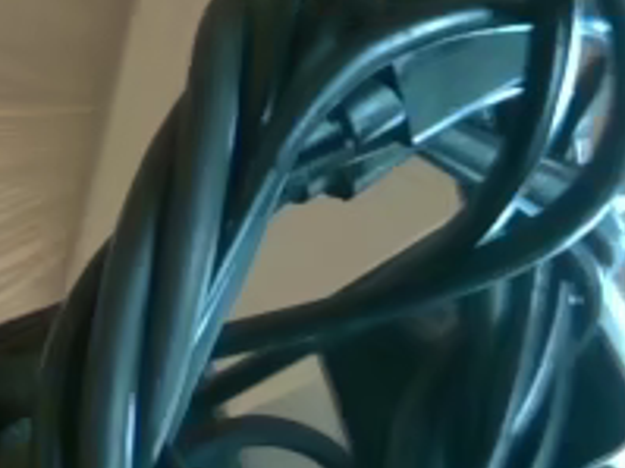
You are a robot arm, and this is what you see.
Depth-wise, which is further back, point (450, 23) or point (161, 183)?
point (450, 23)
What is the true 3D distance from point (472, 243) to point (114, 271)? No need to be exact. Spell it out.
six centimetres
How much further from the lens than point (161, 237) is point (416, 438)? No need to be exact. Spell it out.
seven centimetres
Depth estimate for point (95, 190), please. No need to be exact. Spell it out.
eighty-eight centimetres
dist point (450, 23) to point (161, 183)? No need to be exact. Spell it out.
four centimetres
Depth to point (472, 243), please. No need to be exact. Spell it out.
fourteen centimetres
Find the distance between point (114, 271) and the camera. No need to be exact. Spell it out.
nine centimetres
